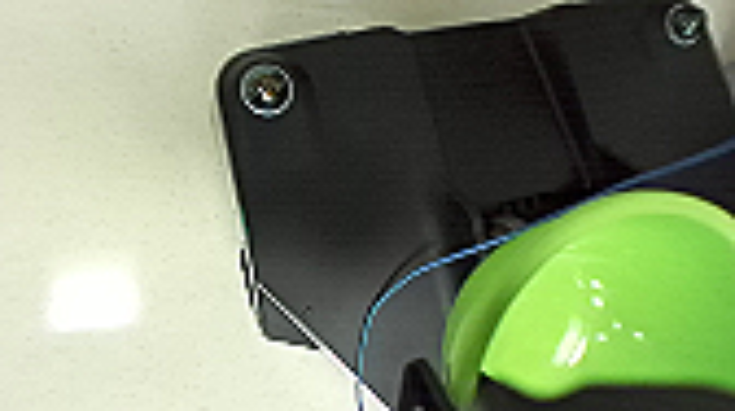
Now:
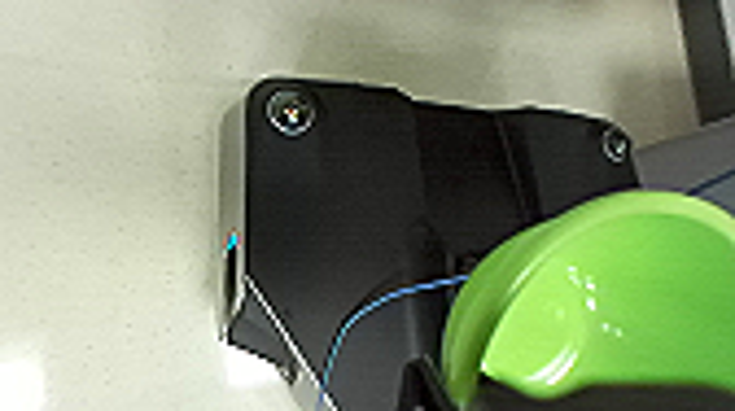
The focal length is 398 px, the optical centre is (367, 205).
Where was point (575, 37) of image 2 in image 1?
out of view
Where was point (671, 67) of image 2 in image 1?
out of view
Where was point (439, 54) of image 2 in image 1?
out of view
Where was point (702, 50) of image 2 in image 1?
out of view
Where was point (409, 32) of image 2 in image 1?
out of view
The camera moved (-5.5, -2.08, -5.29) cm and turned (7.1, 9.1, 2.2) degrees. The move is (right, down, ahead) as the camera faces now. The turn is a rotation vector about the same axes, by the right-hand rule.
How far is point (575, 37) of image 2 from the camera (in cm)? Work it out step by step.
Match in image 1: out of view, so can't triangulate
Depth ≈ 111.7 cm
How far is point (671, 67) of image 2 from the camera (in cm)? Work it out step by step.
Match in image 1: out of view, so can't triangulate
Depth ≈ 125.9 cm
